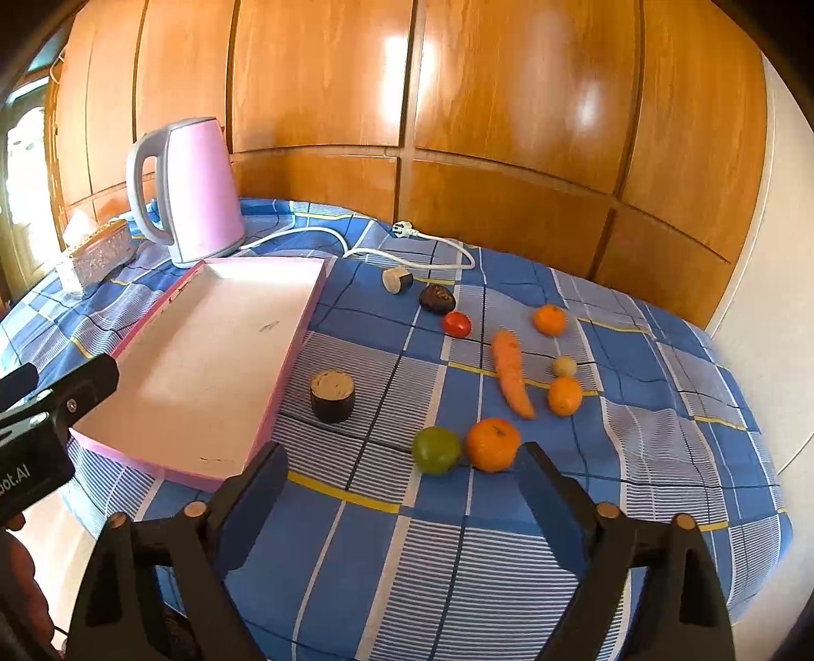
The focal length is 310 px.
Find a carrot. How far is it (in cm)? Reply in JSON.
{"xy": [507, 356], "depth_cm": 28.1}
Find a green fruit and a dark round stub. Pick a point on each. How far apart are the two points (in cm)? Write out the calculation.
Green fruit: pixel (436, 448), depth ≈ 19.5 cm
Dark round stub: pixel (331, 389), depth ≈ 22.5 cm
Gap across the image ≈ 8.2 cm
Depth gap = 22.5 − 19.5 = 3.0 cm
Distance = √(gap across the image² + depth gap²) = √(8.2² + 3.0²) = 8.7 cm
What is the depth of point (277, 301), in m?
0.341
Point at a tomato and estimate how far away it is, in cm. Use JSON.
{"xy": [456, 324], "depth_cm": 32.4}
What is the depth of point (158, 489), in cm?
16.0
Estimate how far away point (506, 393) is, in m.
0.263
